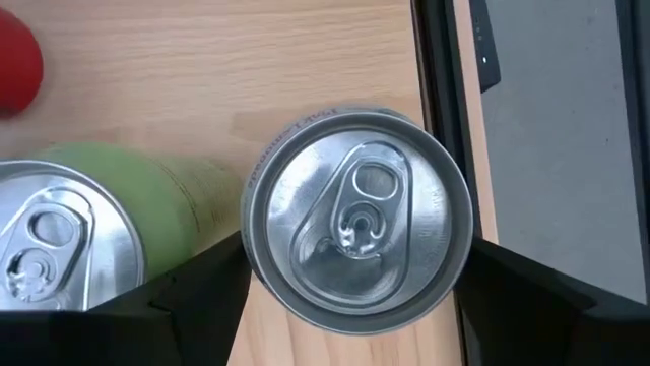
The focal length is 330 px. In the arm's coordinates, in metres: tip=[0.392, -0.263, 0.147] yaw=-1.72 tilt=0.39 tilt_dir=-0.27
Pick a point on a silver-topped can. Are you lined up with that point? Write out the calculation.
Silver-topped can: pixel (355, 234)
Where the gripper would land: (354, 241)
Gap right in the image: about -0.003 m
Gap up in the image: about 0.005 m
Image right, in the arm's axes = (cos(yaw), sin(yaw)) = (cos(-1.72), sin(-1.72)) = (-0.149, -0.989)
Image up, in the arm's axes = (-sin(yaw), cos(yaw)) = (0.989, -0.149)
Move = gap right * image right + gap up * image up = -0.003 * (-0.149, -0.989) + 0.005 * (0.989, -0.149) = (0.005, 0.002) m
New position = tip + move = (0.392, -0.263) + (0.005, 0.002) = (0.397, -0.261) m
Distance to move = sqrt(0.005^2 + 0.002^2) = 0.005 m
Lined up (within 0.02 m)? 0.005 < 0.02, so yes
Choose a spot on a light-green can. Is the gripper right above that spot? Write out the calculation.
Light-green can: pixel (153, 198)
Where the gripper would land: (354, 241)
Gap right in the image: about -0.058 m
Gap up in the image: about 0.014 m
Image right, in the arm's axes = (cos(yaw), sin(yaw)) = (cos(-1.72), sin(-1.72)) = (-0.149, -0.989)
Image up, in the arm's axes = (-sin(yaw), cos(yaw)) = (0.989, -0.149)
Move = gap right * image right + gap up * image up = -0.058 * (-0.149, -0.989) + 0.014 * (0.989, -0.149) = (0.022, 0.055) m
New position = tip + move = (0.392, -0.263) + (0.022, 0.055) = (0.414, -0.208) m
Distance to move = sqrt(0.022^2 + 0.055^2) = 0.059 m
Lined up (within 0.02 m)? 0.059 >= 0.02, so no
